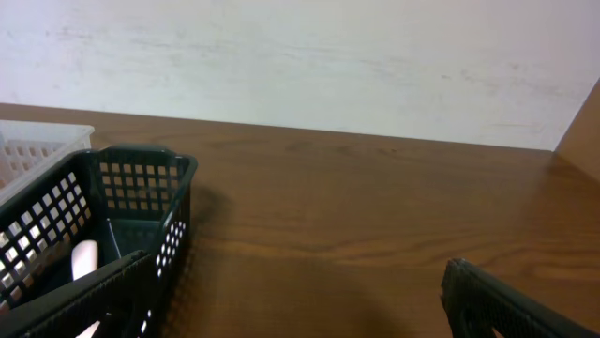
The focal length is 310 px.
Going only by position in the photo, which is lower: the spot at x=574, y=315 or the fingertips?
The spot at x=574, y=315
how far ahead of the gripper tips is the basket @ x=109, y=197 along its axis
213 millimeters
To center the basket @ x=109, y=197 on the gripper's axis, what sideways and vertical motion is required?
Left: 207 millimeters, down: 95 millimeters
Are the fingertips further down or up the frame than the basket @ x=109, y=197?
Down
